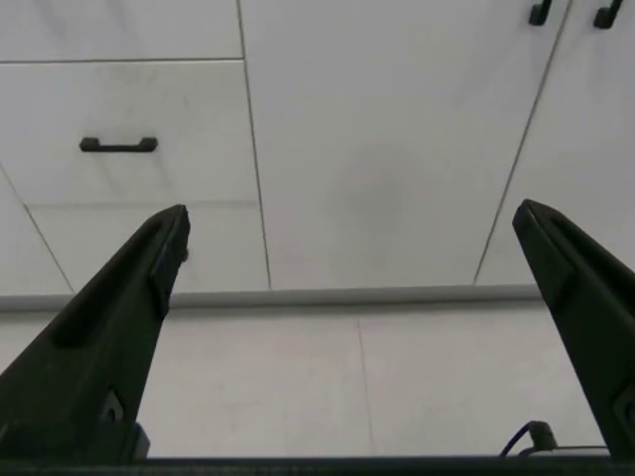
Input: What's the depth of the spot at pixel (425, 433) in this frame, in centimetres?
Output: That's 71.1 cm.
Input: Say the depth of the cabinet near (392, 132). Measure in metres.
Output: About 0.607 m.
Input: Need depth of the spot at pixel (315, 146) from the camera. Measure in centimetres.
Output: 62.0 cm.
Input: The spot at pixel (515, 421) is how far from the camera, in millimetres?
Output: I'd say 723 mm.
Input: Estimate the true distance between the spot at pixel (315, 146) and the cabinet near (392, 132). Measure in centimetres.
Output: My estimate is 10.9 cm.
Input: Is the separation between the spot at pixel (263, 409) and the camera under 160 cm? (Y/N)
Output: Y
